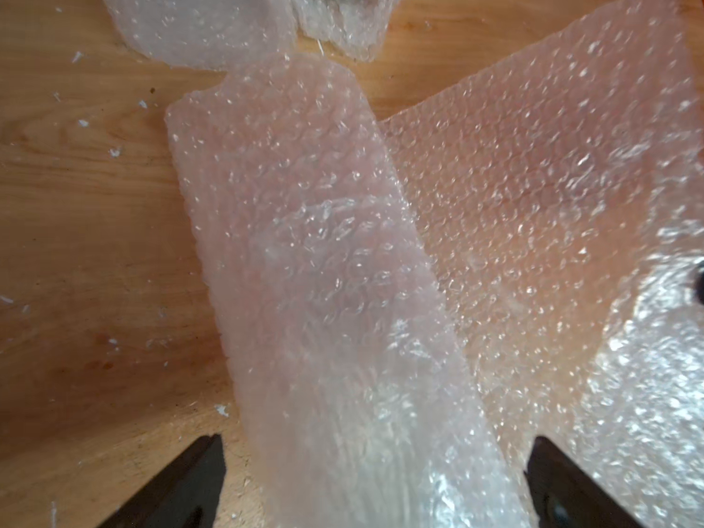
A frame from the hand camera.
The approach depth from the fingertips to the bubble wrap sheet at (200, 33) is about 0.130 meters.
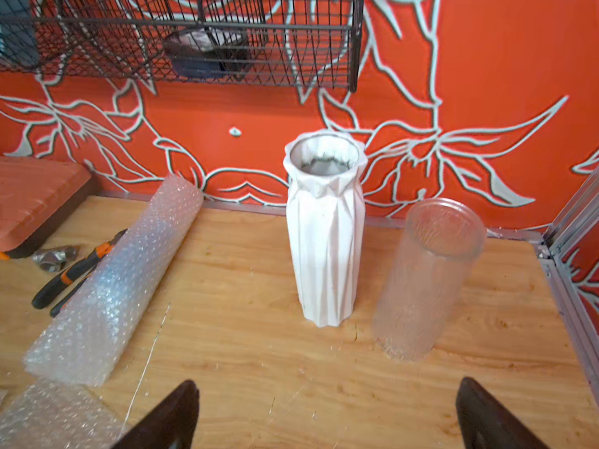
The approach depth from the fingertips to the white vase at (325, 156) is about 0.210 meters.
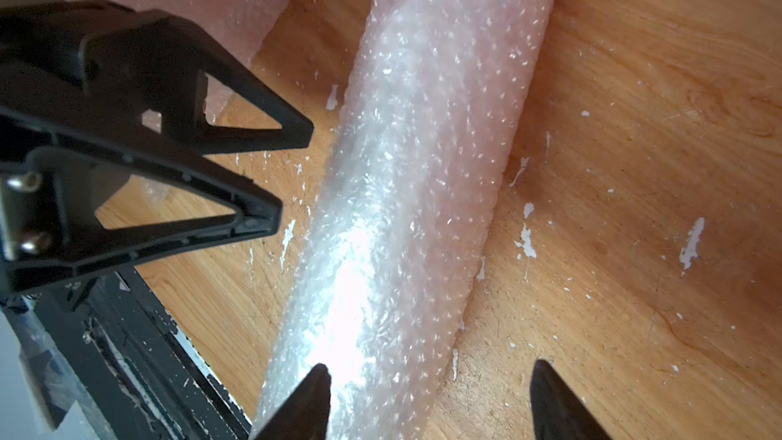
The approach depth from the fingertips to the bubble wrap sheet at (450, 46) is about 0.098 meters.
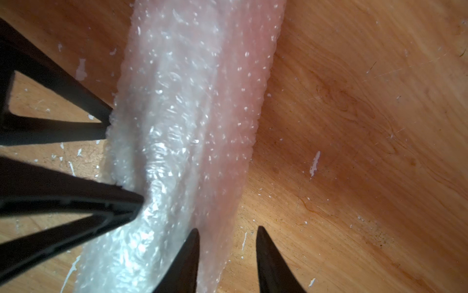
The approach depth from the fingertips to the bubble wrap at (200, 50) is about 0.040 meters.
